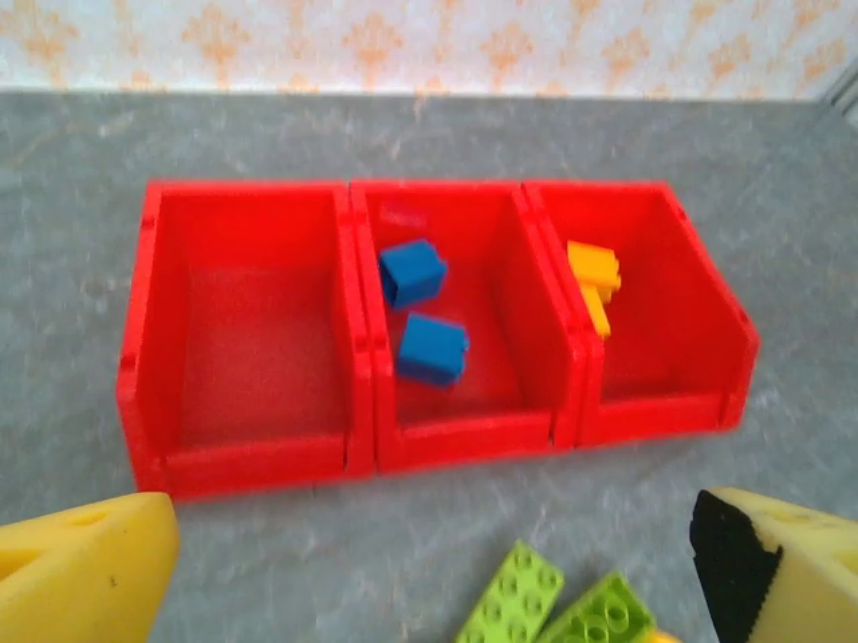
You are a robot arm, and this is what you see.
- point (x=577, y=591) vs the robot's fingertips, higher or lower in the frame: lower
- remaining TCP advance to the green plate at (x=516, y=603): 11.6 centimetres
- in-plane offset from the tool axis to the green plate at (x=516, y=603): right by 4.7 centimetres, down by 18.1 centimetres
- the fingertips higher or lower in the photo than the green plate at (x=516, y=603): higher
